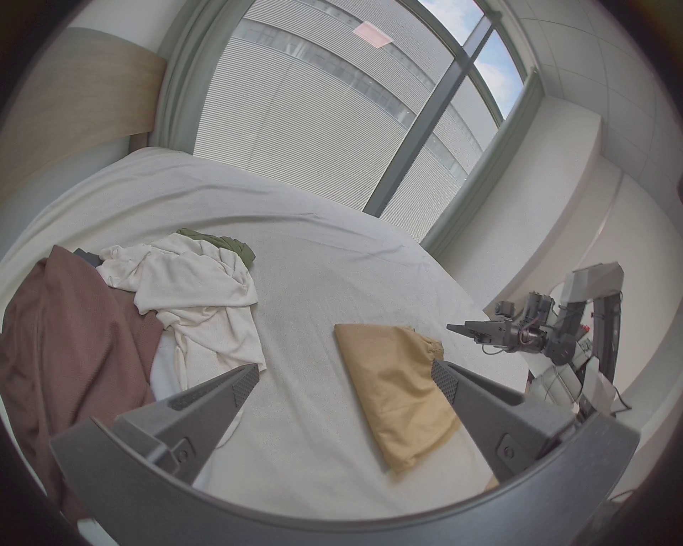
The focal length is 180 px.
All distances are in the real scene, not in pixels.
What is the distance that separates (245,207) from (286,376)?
517mm

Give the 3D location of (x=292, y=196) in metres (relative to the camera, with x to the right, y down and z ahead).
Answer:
(-0.239, -0.374, 0.842)

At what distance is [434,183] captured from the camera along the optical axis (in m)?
1.418

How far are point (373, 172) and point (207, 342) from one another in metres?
1.473

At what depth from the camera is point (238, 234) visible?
0.412 metres

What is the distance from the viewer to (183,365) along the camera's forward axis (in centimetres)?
14.5

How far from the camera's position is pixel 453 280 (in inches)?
43.65

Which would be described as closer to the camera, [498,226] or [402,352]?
[402,352]

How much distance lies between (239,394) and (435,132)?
5.658ft

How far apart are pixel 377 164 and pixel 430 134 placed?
475 mm

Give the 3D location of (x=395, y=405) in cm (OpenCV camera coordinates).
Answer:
(8.1, 19.9, 23.4)

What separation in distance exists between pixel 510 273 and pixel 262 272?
6.797 feet

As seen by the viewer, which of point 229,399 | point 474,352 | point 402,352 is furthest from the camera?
point 474,352

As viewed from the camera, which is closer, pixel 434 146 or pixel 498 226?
pixel 434 146

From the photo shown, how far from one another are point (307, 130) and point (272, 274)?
1050 millimetres

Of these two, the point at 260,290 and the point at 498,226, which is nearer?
the point at 260,290

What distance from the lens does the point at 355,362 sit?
10.95 inches

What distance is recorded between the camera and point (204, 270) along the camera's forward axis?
0.760ft

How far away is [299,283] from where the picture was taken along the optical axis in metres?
0.394

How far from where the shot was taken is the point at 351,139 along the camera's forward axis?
107.2 cm

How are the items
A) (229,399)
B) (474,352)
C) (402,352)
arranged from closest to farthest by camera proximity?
(229,399) → (402,352) → (474,352)

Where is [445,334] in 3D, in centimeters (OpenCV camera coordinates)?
(32.1, 19.1, 51.0)

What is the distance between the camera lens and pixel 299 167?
3.529 ft
